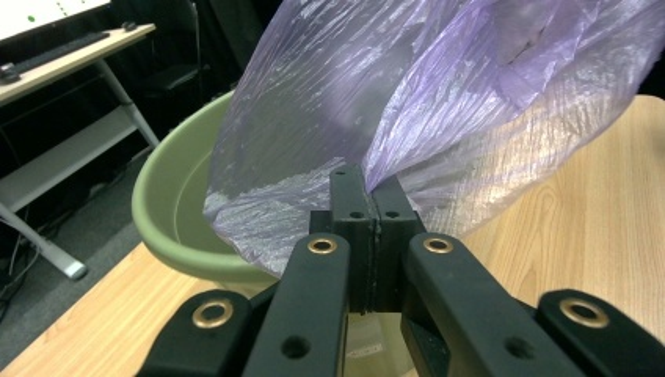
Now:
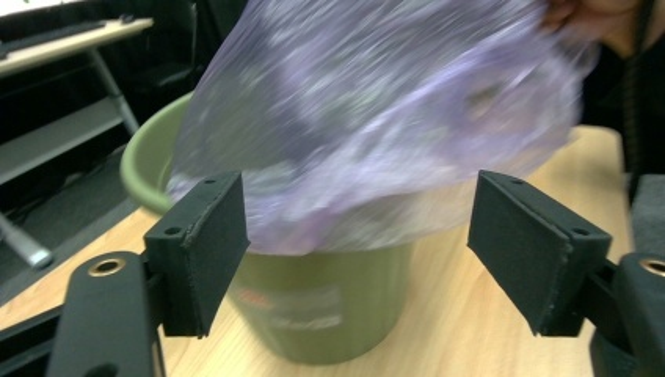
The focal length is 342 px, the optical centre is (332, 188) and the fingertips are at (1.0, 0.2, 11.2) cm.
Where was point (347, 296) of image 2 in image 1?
[385, 326]
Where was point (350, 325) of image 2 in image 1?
[391, 353]
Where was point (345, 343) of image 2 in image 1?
[390, 368]
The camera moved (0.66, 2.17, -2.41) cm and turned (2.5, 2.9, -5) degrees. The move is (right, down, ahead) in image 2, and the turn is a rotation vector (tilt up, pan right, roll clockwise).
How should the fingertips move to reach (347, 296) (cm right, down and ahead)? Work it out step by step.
Match in image 1: (385, 326)
Lens distortion: small
Without the rotation = (385, 326) rotated by (-2.5, -2.9, 5) degrees = (355, 346)
Disparity in y = 346 - 296 = 50 px
Pixels from centre = 346 - 188 = 158 px
Depth = (focal length · move down - pixels from centre · move ahead) / disparity = (342 · 2.17 - 158 · (-2.41)) / 50 = (742.14 - (-380.78)) / 50 = 1122.92 / 50 = 22.5 cm
Right of the camera = (x - centre x) · depth / focal length = (347 - 332) · 22.5 / 342 = 1.0 cm
Down from the camera = (y - centre y) · depth / focal length = (296 - 188) · 22.5 / 342 = 7.1 cm
Offset = (right, down, depth) - fingertips = (1.0, 7.1, 22.5) - (1.0, 0.2, 11.2) = (0.0, 6.9, 11.3) cm
Between the fingers? no
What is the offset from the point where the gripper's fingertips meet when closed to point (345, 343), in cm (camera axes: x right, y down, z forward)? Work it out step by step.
Match in image 1: (390, 368)
Lens distortion: small
Without the rotation = (390, 368) rotated by (-2.5, -2.9, 5) degrees = (357, 390)
Disparity in y = 390 - 343 = 47 px
Pixels from centre = 390 - 188 = 202 px
Depth = (focal length · move down - pixels from centre · move ahead) / disparity = (342 · 2.17 - 202 · (-2.41)) / 47 = (742.14 - (-486.82)) / 47 = 1228.96 / 47 = 26.1 cm
Right of the camera = (x - centre x) · depth / focal length = (345 - 332) · 26.1 / 342 = 1.0 cm
Down from the camera = (y - centre y) · depth / focal length = (343 - 188) · 26.1 / 342 = 11.8 cm
Offset = (right, down, depth) - fingertips = (1.0, 11.8, 26.1) - (1.0, 0.2, 11.2) = (0.0, 11.6, 14.9) cm
Between the fingers? no
